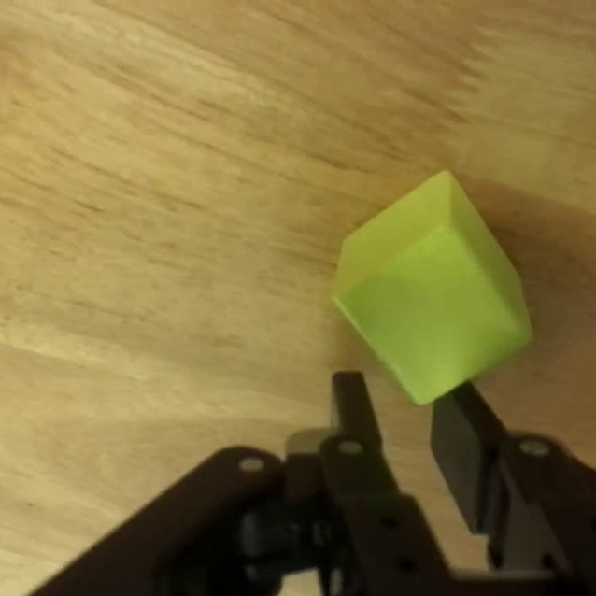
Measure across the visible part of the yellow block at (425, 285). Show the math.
Actual span ≈ 4.1 cm
Endpoints: (376, 214), (485, 371)
Apparent span = √((485 - 376)² + (371 - 214)²) = 191 px
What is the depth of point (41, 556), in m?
0.215
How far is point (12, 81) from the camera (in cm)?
14.7
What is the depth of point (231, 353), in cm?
17.8
